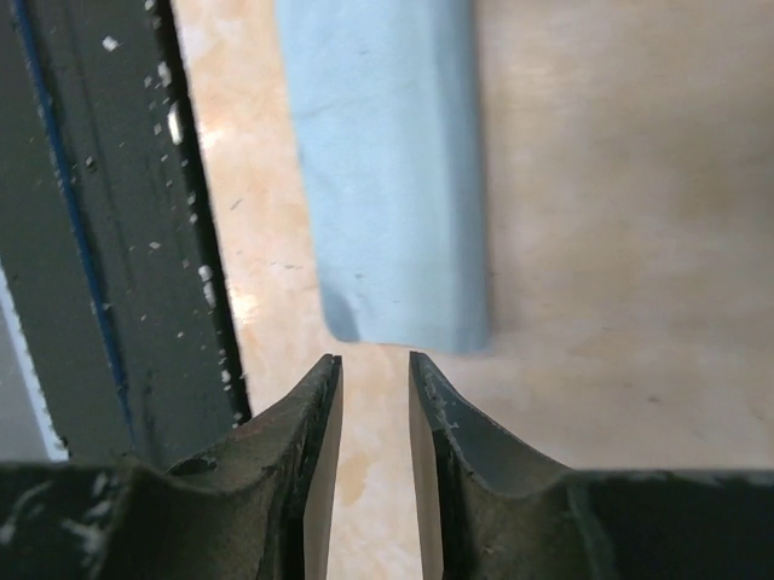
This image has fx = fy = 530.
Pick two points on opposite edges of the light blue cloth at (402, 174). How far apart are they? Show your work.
Real size ≈ 6.4 cm
Edge pixels: (303, 180), (482, 170)
Size in the image = sqrt((482 - 303)^2 + (180 - 170)^2) = 179 px
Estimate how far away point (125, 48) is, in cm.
19.6
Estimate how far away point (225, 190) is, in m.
0.20
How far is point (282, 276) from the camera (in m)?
0.20
